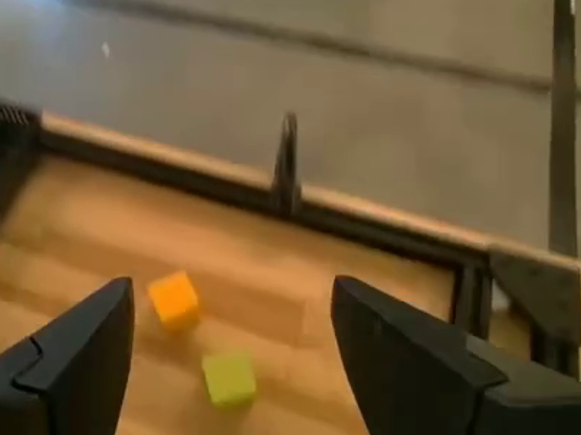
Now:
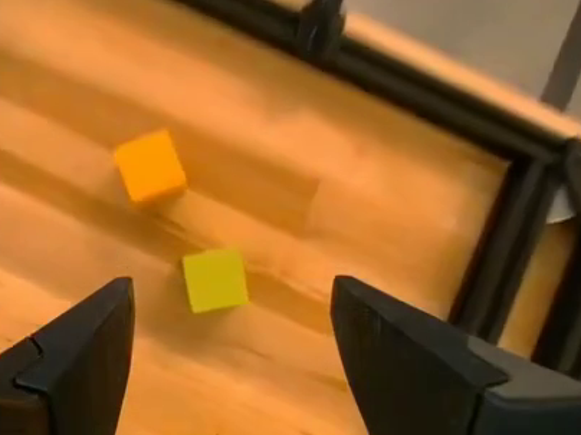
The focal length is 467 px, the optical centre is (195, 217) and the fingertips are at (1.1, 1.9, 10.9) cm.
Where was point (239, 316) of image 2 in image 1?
[256, 416]
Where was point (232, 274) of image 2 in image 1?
[243, 369]
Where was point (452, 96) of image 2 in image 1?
[391, 229]
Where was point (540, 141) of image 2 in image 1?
[466, 252]
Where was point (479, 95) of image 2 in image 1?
[411, 226]
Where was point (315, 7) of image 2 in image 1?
[278, 184]
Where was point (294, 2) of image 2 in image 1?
[263, 183]
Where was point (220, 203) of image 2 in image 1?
[230, 326]
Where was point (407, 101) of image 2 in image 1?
[359, 237]
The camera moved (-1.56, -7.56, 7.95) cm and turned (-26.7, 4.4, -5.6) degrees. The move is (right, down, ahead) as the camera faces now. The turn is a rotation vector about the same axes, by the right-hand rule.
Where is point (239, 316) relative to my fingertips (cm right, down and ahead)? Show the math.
Same point in image 1: (256, 416)
Lens distortion: small
Without the rotation = (256, 416) rotated by (26.7, -4.4, 5.6) degrees = (208, 190)
Shift in y = 190 - 316 = -126 px
Pixels from centre = 190 - 217 = -27 px
Depth = (focal length × move down - pixels from centre × move ahead) / shift = (467 × (-7.56) - (-27) × 7.95) / (-126) = (-3530.52 - (-214.65)) / (-126) = -3315.87 / (-126) = 26.3 cm
Right of the camera = (x - centre x) × depth / focal length = (239 - 195) × 26.3 / 467 = 2.5 cm
Down from the camera = (y - centre y) × depth / focal length = (316 - 217) × 26.3 / 467 = 5.6 cm
Offset = (right, down, depth) - fingertips = (2.5, 5.6, 26.3) - (1.1, 1.9, 10.9) = (1.4, 3.7, 15.4) cm
If I closed now, would that point be between the fingertips? no
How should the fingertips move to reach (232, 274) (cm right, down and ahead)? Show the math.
Same point in image 1: (243, 369)
Lens distortion: small
Without the rotation = (243, 369) rotated by (26.7, -4.4, 5.6) degrees = (201, 148)
Shift in y = 148 - 274 = -126 px
Pixels from centre = 148 - 217 = -69 px
Depth = (focal length × move down - pixels from centre × move ahead) / shift = (467 × (-7.56) - (-69) × 7.95) / (-126) = (-3530.52 - (-548.55)) / (-126) = -2981.97 / (-126) = 23.7 cm
Right of the camera = (x - centre x) × depth / focal length = (232 - 195) × 23.7 / 467 = 1.9 cm
Down from the camera = (y - centre y) × depth / focal length = (274 - 217) × 23.7 / 467 = 2.9 cm
Offset = (right, down, depth) - fingertips = (1.9, 2.9, 23.7) - (1.1, 1.9, 10.9) = (0.8, 1.0, 12.8) cm
If I closed now, would that point be between the fingertips? no
